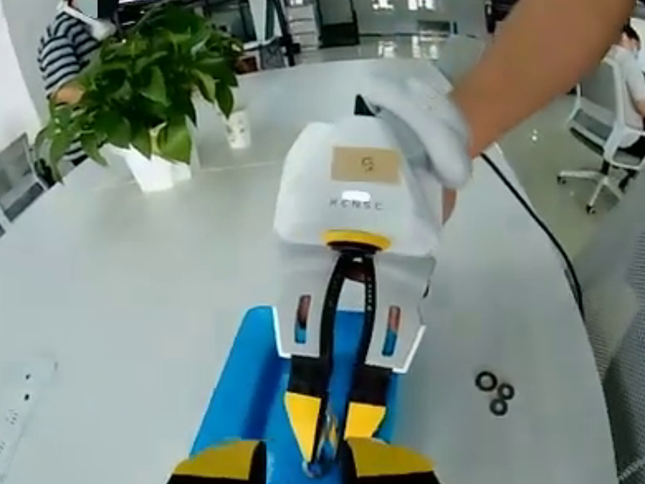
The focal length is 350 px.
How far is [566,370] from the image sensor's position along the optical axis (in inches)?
9.28

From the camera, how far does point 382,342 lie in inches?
7.02

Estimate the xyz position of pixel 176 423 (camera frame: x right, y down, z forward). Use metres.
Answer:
(-0.123, 0.151, 0.246)

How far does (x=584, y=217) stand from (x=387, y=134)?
6.572 ft

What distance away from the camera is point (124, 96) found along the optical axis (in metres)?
0.45

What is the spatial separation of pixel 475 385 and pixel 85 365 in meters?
0.39

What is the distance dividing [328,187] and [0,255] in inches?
34.32

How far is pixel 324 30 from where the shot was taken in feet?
17.84

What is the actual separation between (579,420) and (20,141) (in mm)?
2817

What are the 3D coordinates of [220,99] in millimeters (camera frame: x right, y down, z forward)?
(-175, -257, 567)

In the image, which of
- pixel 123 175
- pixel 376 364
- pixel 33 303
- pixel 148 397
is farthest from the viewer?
pixel 123 175

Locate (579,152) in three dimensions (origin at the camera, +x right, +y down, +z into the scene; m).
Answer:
(2.026, -0.767, 2.141)

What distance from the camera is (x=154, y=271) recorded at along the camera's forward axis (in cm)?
41.3

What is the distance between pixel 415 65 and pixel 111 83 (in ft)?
3.94

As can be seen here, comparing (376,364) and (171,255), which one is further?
(171,255)

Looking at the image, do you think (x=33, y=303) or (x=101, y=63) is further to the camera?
(x=101, y=63)

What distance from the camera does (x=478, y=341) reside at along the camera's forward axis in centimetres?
27.8

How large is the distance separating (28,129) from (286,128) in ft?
9.88

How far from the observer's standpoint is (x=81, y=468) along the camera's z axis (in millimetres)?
205

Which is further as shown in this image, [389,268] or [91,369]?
[91,369]

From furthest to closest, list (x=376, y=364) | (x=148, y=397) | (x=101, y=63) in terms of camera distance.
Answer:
(x=101, y=63) → (x=148, y=397) → (x=376, y=364)

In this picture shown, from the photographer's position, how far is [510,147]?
2222 mm

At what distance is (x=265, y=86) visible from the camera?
1.22m
